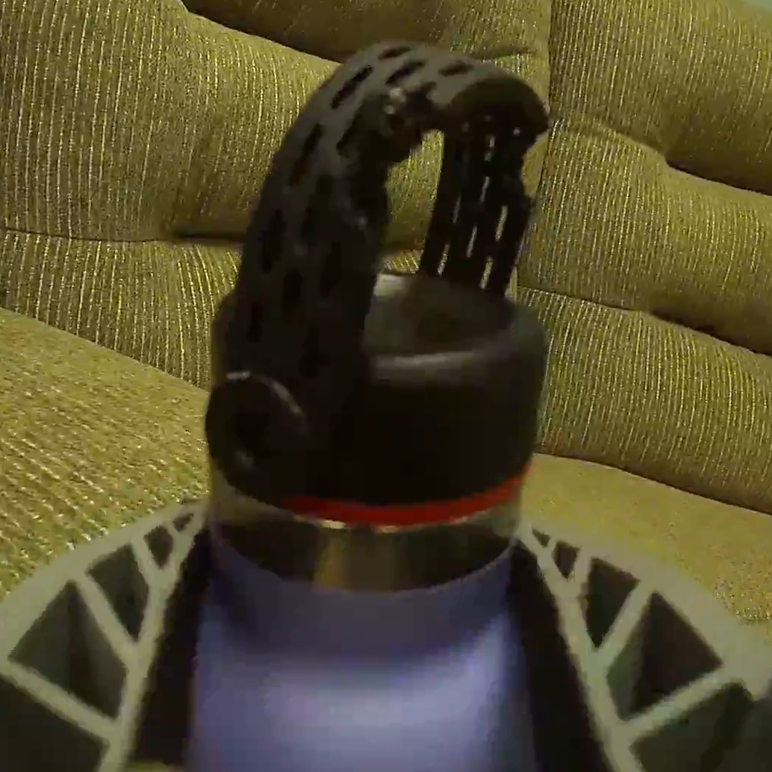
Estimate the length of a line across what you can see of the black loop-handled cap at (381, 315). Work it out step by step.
Physical span ≈ 6.0 cm
Endpoints: (365, 504), (405, 44)
Apparent span = √((405 - 365)² + (504 - 44)²) = 462 px
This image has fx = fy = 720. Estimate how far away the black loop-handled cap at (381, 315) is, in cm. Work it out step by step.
Distance from the camera = focal length · physical span / apparent span = 720 · 6.0 / 462 = 9.4 cm
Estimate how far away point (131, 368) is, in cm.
41.8
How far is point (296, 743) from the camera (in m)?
0.096
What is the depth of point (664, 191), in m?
0.909
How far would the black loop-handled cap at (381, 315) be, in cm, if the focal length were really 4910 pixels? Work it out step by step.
Distance from the camera = focal length · physical span / apparent span = 4910 · 6.0 / 462 = 63.8 cm
